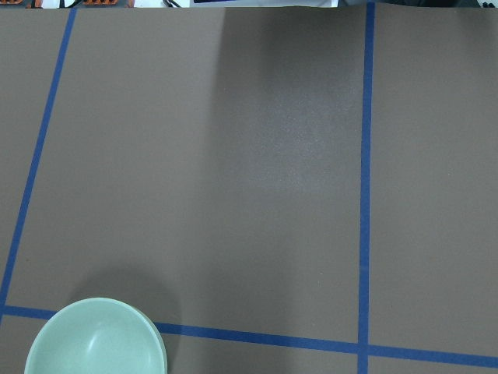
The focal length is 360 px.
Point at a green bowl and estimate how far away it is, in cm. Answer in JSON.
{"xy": [99, 335], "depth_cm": 38.2}
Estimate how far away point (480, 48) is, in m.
0.425
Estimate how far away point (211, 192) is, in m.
0.416
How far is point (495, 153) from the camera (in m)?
0.393
